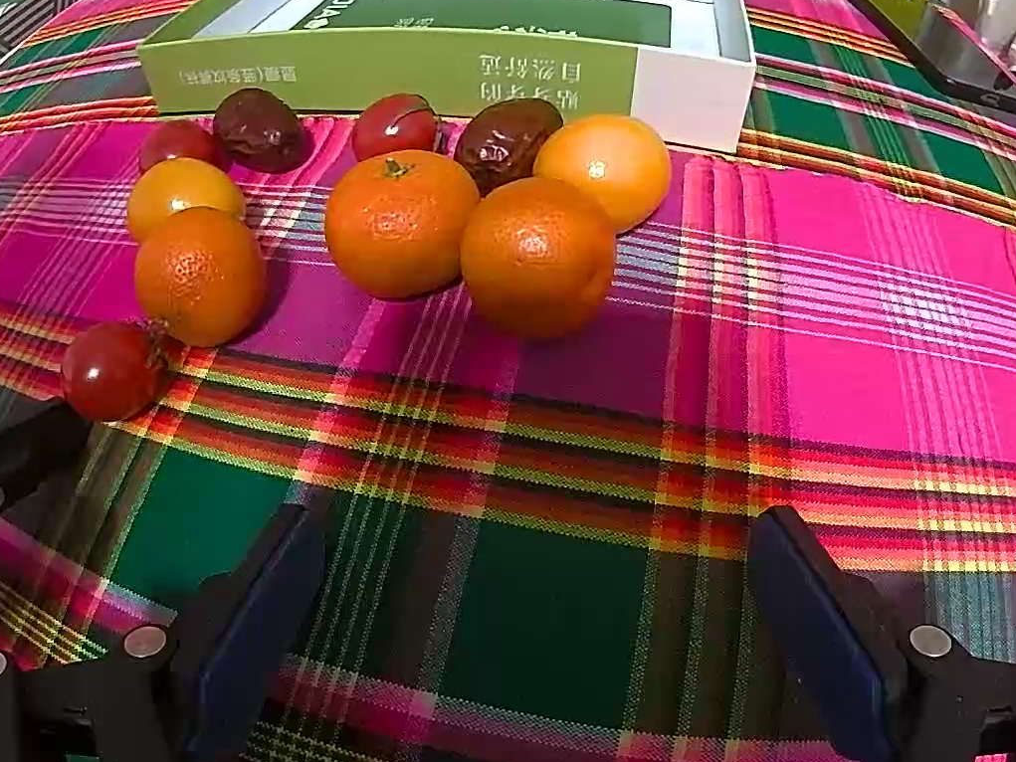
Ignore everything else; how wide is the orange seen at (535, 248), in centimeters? 3.3 centimeters.
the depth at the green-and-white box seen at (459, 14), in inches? 10.5 inches.
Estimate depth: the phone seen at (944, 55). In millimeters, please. 257 millimeters.
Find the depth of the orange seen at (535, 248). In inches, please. 5.0 inches.
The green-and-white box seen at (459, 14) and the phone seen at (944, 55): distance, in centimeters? 26.9 centimeters.
